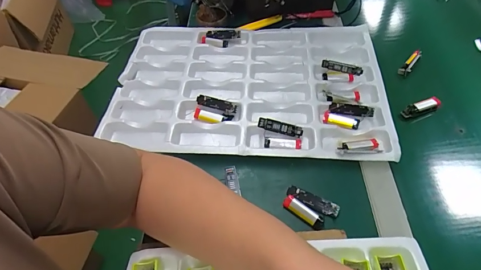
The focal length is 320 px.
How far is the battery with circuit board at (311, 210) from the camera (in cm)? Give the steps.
Endpoints: (286, 193), (338, 216)
Physical size ≈ 7.3 cm
Apparent size = sqrt((338 - 286)^2 + (216 - 193)^2) = 57 px
Distance from the camera = focal length * physical size / apparent size = 320 * 7.3 / 57 = 41.0 cm
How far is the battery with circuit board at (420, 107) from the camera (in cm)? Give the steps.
Endpoints: (401, 115), (440, 101)
Physical size ≈ 6.9 cm
Apparent size = sqrt((440 - 401)^2 + (115 - 101)^2) = 41 px
Distance from the camera = focal length * physical size / apparent size = 320 * 6.9 / 41 = 53.9 cm
